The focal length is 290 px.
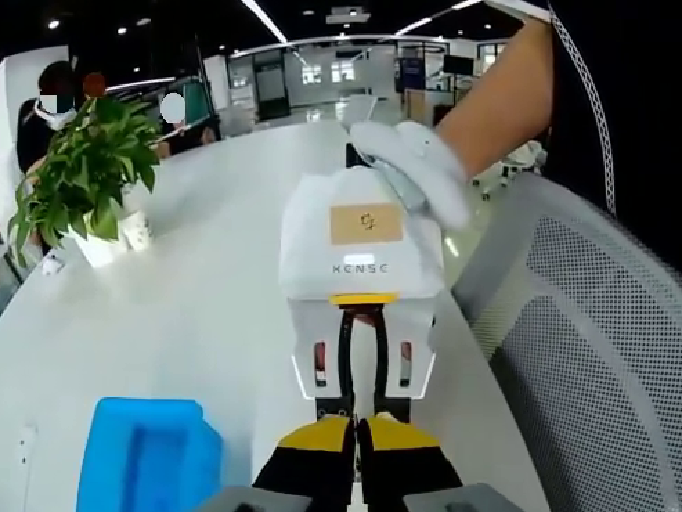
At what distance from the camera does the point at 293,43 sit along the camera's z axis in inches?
173.42

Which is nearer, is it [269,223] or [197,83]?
[269,223]

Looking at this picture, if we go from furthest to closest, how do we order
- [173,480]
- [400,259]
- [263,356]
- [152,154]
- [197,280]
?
[152,154]
[197,280]
[263,356]
[173,480]
[400,259]

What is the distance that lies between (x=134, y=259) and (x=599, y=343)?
2.272 feet

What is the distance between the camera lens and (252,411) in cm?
22.0

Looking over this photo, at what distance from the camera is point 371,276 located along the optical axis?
0.100m

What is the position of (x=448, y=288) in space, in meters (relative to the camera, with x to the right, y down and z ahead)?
(0.127, 0.037, 0.328)

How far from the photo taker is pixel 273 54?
14.741 feet

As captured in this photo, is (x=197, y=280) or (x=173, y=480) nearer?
(x=173, y=480)

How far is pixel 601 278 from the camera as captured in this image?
168 millimetres

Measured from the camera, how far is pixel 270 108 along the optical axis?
16.699ft

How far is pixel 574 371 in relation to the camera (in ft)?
0.561

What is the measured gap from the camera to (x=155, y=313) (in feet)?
1.115

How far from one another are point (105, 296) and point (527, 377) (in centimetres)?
61.3

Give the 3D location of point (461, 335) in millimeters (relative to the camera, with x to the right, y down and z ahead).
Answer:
(120, 78, 266)

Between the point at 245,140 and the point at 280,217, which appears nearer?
the point at 280,217

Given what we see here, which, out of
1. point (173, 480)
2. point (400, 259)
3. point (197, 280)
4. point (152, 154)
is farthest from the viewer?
point (152, 154)

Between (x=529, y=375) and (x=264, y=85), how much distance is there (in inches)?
235.66

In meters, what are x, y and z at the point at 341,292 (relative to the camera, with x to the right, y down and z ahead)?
(0.000, 0.013, 0.105)

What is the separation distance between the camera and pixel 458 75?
382.3 cm

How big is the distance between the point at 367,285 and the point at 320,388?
0.297ft

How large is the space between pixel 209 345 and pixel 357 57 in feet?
19.181

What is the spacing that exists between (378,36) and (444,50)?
1258mm
